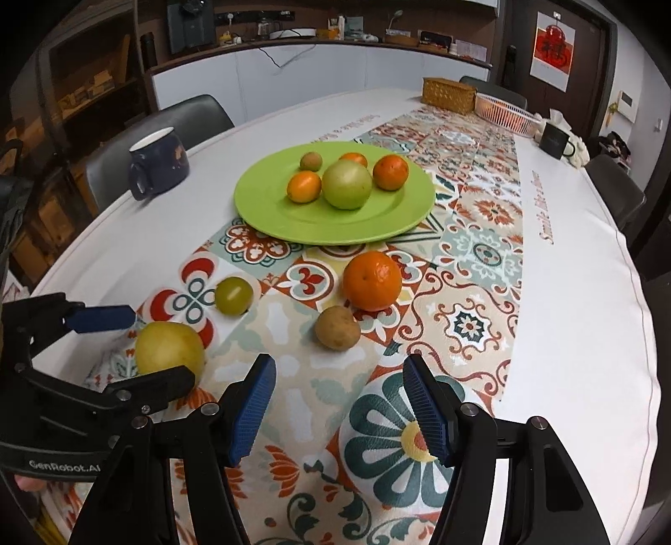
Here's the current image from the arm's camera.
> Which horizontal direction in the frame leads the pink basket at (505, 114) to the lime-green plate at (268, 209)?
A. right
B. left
B
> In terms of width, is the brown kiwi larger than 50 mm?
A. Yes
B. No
B
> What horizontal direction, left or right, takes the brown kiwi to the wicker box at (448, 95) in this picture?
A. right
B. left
A
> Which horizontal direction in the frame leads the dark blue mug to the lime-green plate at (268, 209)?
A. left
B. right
B
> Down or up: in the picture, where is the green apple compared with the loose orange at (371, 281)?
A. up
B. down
A
